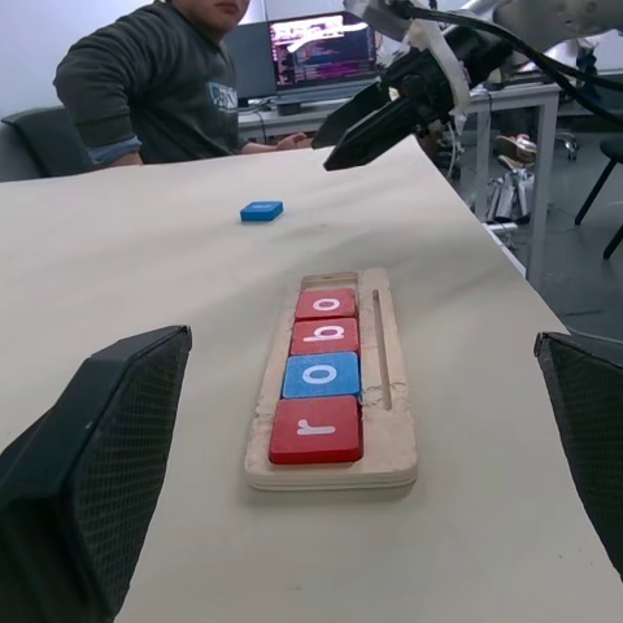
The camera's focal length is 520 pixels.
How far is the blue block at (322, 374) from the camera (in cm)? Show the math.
True size: about 3.0 cm
Endpoints: (285, 376), (358, 374)
Apparent size = sqrt((358 - 285)^2 + (376 - 374)^2) = 73 px
Distance from the camera = focal length * true size / apparent size = 520 * 3.0 / 73 = 21.4 cm
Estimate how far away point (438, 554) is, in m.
0.147
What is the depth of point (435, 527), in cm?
15.6
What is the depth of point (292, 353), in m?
0.232
